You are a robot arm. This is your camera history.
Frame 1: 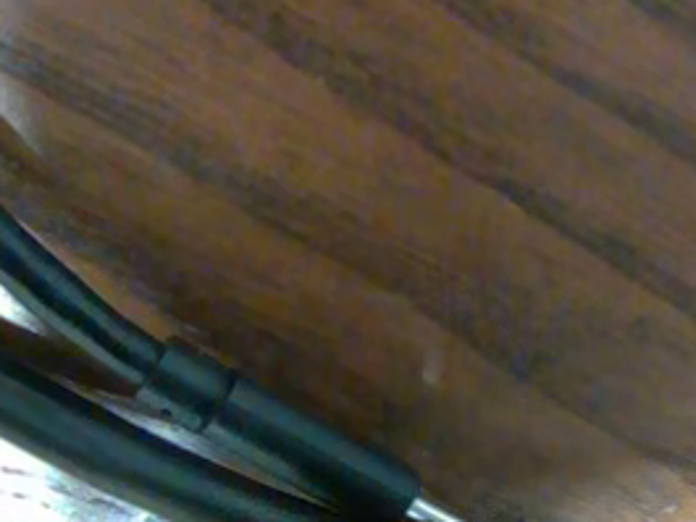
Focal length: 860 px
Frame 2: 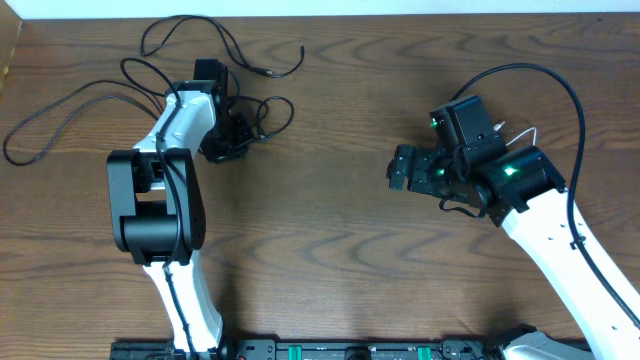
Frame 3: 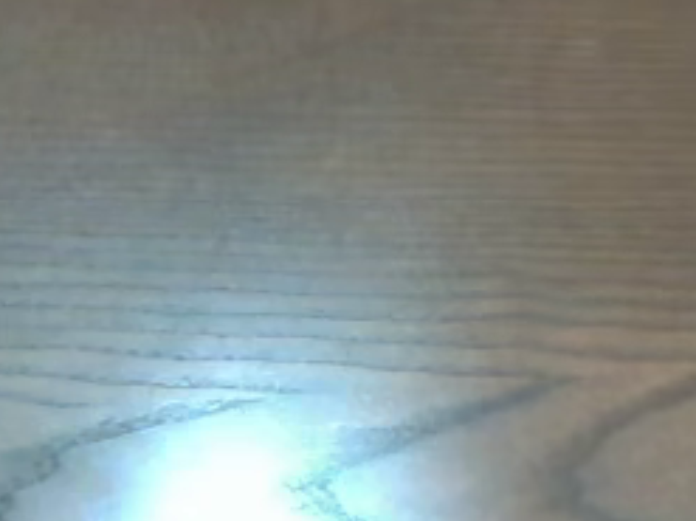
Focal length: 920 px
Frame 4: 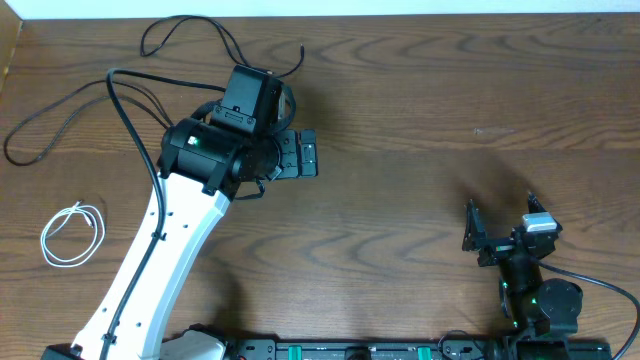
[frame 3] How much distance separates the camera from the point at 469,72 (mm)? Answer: Approximately 325mm.
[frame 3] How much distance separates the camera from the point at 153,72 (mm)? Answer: Looks like 309mm.
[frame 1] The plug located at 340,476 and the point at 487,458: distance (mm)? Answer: Straight line: 16mm.
